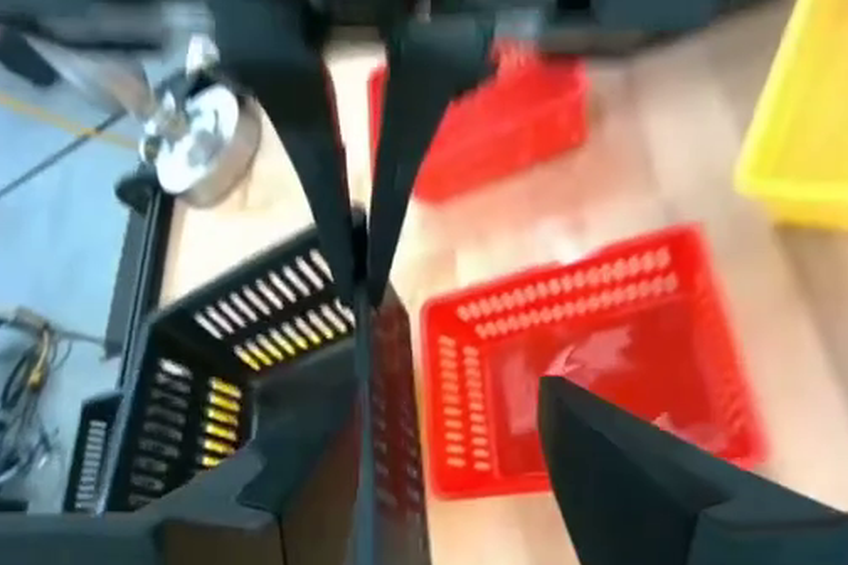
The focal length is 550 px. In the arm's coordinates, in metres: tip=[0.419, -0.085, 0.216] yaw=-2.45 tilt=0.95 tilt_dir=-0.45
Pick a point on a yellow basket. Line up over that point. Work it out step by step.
Yellow basket: at (838, 165)
Where the gripper would land: (643, 514)
Gap right in the image ≈ 0.128 m
Gap up in the image ≈ 0.159 m
Image right, in the arm's axes = (cos(yaw), sin(yaw)) = (cos(-2.45), sin(-2.45)) = (-0.770, -0.638)
Image up, in the arm's axes = (-sin(yaw), cos(yaw)) = (0.638, -0.770)
Move = gap right * image right + gap up * image up = 0.128 * (-0.770, -0.638) + 0.159 * (0.638, -0.770) = (0.003, -0.204) m
New position = tip + move = (0.419, -0.085) + (0.003, -0.204) = (0.422, -0.289) m
Distance to move = sqrt(0.003^2 + (-0.204)^2) = 0.204 m
Lined up before the move (within 0.02 m)? 0.204 >= 0.02, so no
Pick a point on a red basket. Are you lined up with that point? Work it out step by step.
Red basket: at (608, 320)
Where the gripper would land: (643, 514)
Gap right in the image ≈ 0.002 m
Gap up in the image ≈ 0.102 m
Image right, in the arm's axes = (cos(yaw), sin(yaw)) = (cos(-2.45), sin(-2.45)) = (-0.770, -0.638)
Image up, in the arm's axes = (-sin(yaw), cos(yaw)) = (0.638, -0.770)
Move = gap right * image right + gap up * image up = 0.002 * (-0.770, -0.638) + 0.102 * (0.638, -0.770) = (0.064, -0.080) m
New position = tip + move = (0.419, -0.085) + (0.064, -0.080) = (0.483, -0.165) m
Distance to move = sqrt(0.064^2 + (-0.080)^2) = 0.102 m
Lined up (within 0.02 m)? 0.102 >= 0.02, so no
